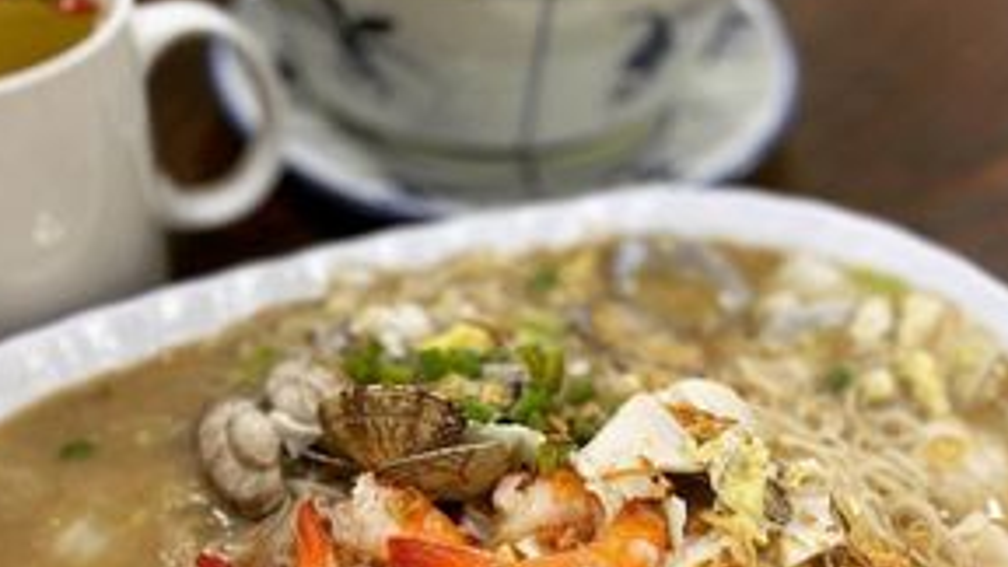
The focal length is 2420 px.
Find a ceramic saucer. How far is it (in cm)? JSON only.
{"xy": [673, 155], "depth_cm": 74.2}
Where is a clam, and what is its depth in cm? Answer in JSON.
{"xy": [411, 439], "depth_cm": 55.5}
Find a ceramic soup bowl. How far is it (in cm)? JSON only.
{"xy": [484, 22], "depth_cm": 67.0}
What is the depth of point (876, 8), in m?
0.836
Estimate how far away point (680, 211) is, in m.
0.669
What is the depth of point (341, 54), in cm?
70.2
